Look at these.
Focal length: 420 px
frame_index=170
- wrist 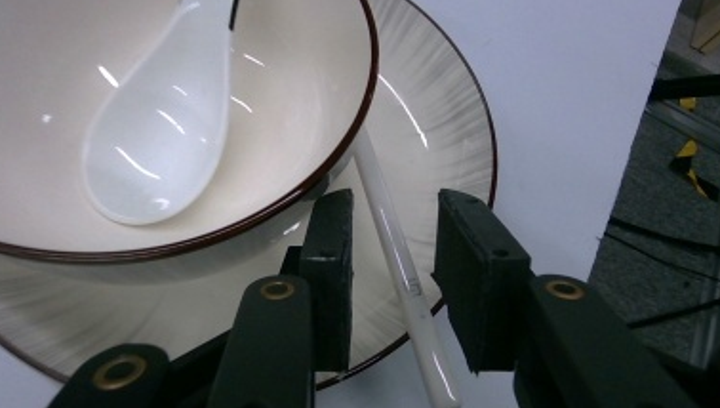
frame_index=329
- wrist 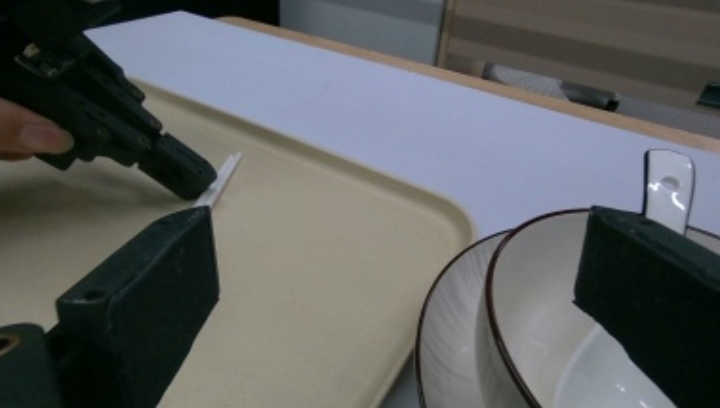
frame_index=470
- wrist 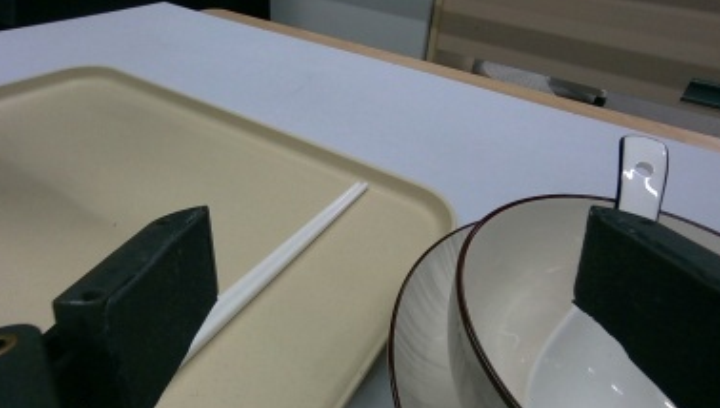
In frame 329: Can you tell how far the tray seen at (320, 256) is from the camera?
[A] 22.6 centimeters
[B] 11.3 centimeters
A
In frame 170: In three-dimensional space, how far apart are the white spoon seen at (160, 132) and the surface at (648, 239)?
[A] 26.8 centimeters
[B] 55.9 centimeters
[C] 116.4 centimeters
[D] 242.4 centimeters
C
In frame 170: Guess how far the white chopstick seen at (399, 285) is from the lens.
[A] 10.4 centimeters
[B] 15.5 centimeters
A
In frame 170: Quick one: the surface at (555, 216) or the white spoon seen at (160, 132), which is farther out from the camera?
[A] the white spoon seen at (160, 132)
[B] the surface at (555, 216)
B
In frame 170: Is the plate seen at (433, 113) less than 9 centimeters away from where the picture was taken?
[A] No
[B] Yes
A
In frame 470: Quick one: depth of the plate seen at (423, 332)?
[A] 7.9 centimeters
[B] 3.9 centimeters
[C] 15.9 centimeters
C
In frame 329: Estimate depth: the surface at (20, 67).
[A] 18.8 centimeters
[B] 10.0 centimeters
A
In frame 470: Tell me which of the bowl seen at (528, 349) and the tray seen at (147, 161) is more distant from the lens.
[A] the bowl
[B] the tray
B
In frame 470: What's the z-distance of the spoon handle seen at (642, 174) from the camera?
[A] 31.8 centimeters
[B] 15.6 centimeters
B
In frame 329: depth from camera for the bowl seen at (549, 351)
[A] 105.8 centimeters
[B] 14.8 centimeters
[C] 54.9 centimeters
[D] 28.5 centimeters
B
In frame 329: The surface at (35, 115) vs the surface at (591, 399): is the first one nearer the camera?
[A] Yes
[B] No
B
